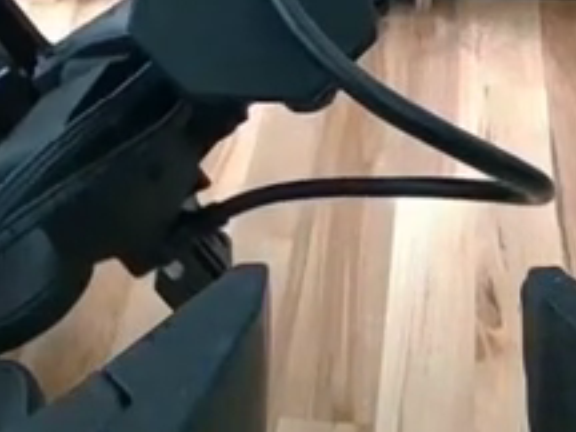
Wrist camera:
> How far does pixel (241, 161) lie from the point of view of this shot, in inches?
20.5 in
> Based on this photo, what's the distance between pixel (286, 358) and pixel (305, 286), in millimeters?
45 mm
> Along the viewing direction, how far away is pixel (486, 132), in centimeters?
52.1 cm
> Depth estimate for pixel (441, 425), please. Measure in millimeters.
394 mm
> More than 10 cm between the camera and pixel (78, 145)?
yes
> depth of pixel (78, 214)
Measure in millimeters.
308 mm
